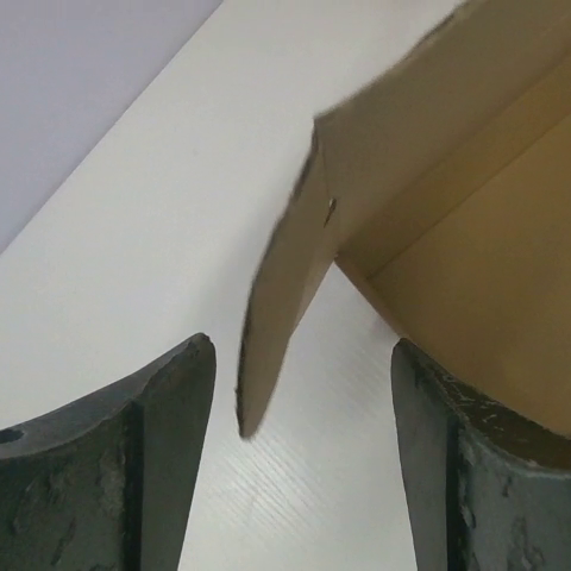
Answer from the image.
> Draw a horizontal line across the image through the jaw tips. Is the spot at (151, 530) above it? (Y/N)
N.
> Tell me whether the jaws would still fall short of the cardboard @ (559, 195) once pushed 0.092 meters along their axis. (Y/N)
Y
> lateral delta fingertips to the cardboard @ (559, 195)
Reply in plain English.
The lateral offset of the cardboard @ (559, 195) from the gripper fingertips is 0.156 meters right.
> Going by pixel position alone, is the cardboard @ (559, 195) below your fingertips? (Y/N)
N.
